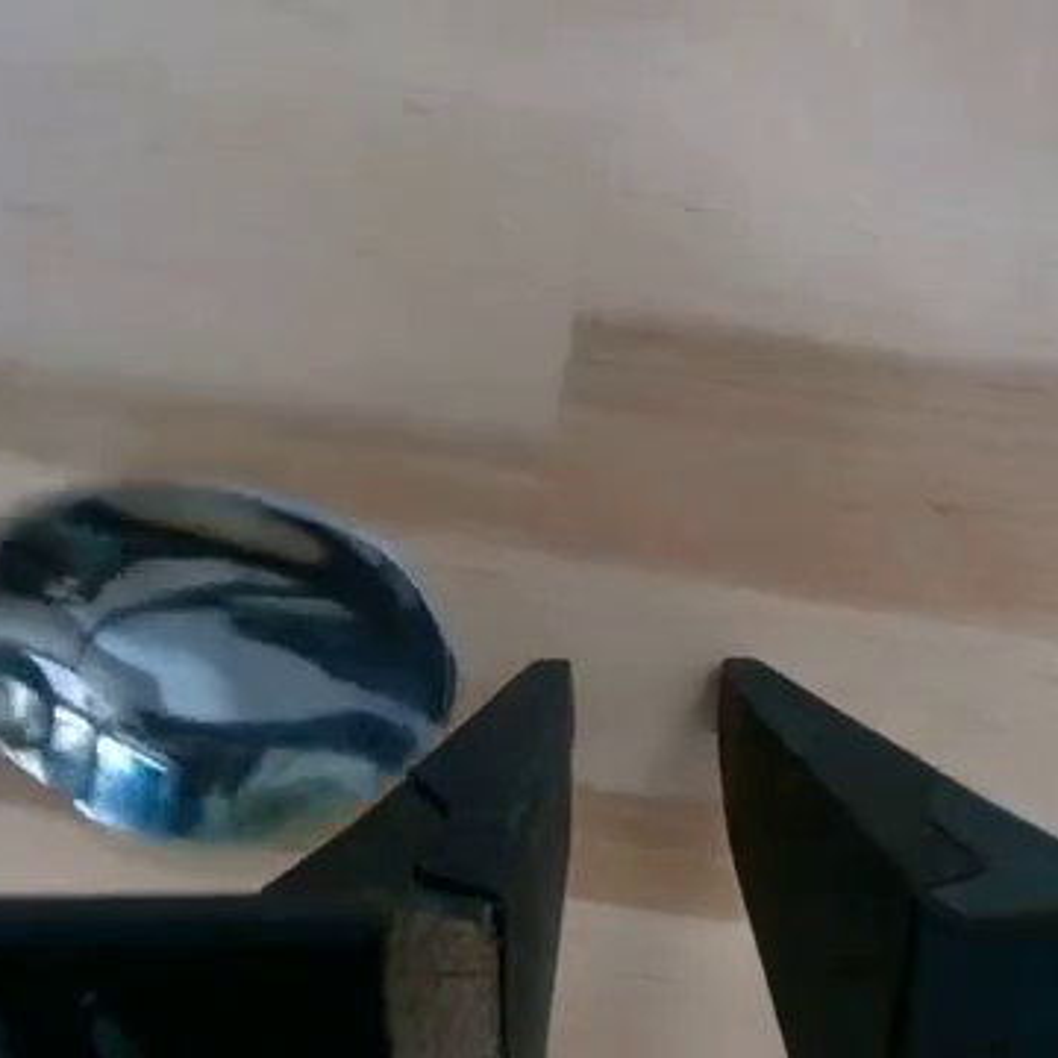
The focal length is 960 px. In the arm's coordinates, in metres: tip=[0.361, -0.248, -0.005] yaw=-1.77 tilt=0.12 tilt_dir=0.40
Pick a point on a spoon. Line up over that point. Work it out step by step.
Spoon: at (195, 659)
Going straight down, the gripper lands at: (654, 693)
Error right in the picture ≈ -0.052 m
Error up in the picture ≈ 0.004 m
Picture right, in the arm's axes = (cos(yaw), sin(yaw)) = (cos(-1.77), sin(-1.77)) = (-0.198, -0.980)
Picture up, in the arm's axes = (-sin(yaw), cos(yaw)) = (0.980, -0.198)
Move = error right × picture right + error up × picture up = -0.052 × (-0.198, -0.980) + 0.004 × (0.980, -0.198) = (0.014, 0.050) m
Goal = tip + move = (0.361, -0.248) + (0.014, 0.050) = (0.375, -0.198) m
Distance to move = √(0.014² + 0.050²) = 0.052 m
Lined up to begin with (within 0.02 m)? 0.052 ≥ 0.02, so no
